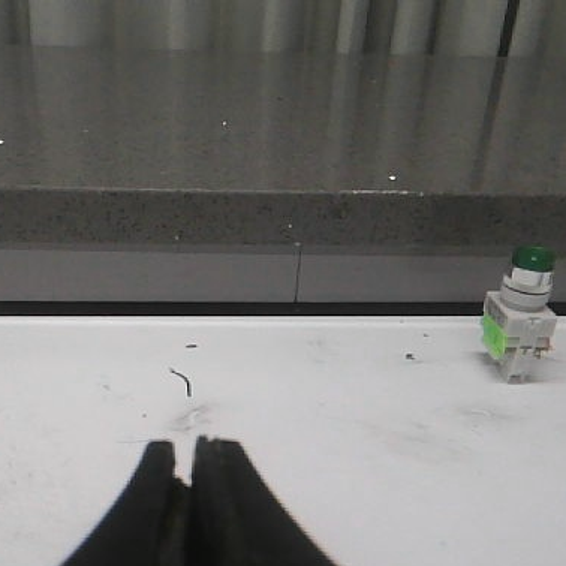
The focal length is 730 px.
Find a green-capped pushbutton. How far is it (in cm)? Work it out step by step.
Position in the image: (536, 258)
Endpoints: (512, 259), (554, 259)
Apparent size = 554 − 512 = 42 px
True size ≈ 2.4 cm
Distance = focal length × true size ÷ apparent size = 730 × 2.4 ÷ 42 = 41.7 cm
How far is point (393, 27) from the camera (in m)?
1.077
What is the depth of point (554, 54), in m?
1.100
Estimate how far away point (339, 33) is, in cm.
107.0
